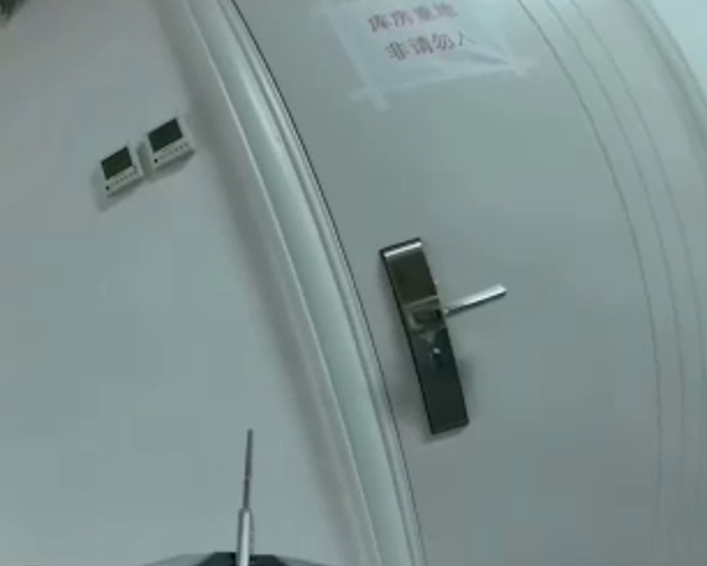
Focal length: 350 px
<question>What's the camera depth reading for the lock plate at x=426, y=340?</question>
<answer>~59.9 cm</answer>
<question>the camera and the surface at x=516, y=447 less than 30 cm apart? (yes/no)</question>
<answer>no</answer>
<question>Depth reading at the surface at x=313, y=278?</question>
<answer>~58.9 cm</answer>
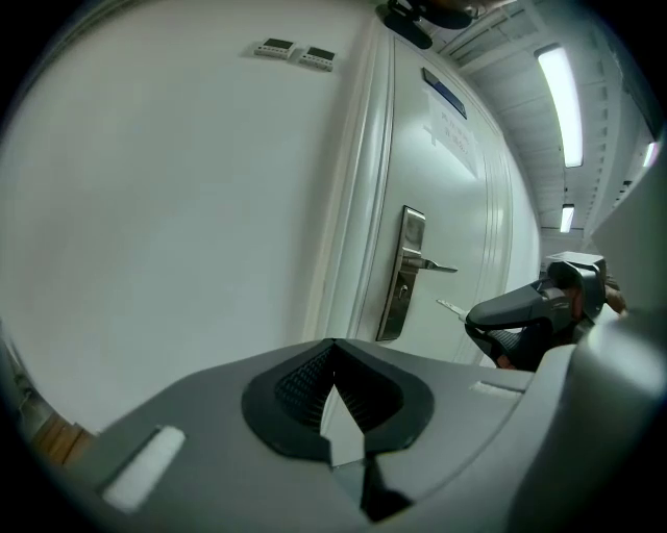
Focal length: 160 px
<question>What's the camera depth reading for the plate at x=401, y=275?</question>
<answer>~34.0 cm</answer>
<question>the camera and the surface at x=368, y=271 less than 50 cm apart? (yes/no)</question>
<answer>yes</answer>
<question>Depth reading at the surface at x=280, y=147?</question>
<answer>~22.7 cm</answer>
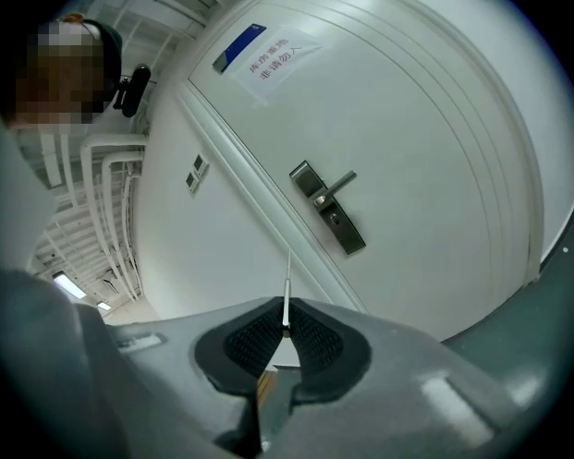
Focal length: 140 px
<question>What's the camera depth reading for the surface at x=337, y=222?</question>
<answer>~41.5 cm</answer>
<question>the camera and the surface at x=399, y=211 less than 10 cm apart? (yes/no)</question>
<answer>no</answer>
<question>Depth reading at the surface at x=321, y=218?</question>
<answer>~44.2 cm</answer>
